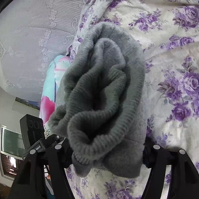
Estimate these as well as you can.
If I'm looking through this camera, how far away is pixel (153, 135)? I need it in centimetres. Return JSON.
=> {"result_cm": 9.3}
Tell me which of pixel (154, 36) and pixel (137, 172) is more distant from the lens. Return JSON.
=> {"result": "pixel (154, 36)"}
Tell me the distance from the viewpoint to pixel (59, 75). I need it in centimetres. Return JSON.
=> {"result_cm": 39.6}
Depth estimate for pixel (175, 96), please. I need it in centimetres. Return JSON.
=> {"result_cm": 8.2}
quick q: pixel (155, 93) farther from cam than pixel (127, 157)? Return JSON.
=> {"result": true}
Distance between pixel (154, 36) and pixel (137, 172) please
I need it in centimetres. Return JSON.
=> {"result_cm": 19.2}
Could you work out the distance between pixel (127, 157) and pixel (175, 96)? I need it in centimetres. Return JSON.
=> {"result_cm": 8.4}
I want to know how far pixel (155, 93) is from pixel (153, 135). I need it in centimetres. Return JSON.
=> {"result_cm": 5.2}
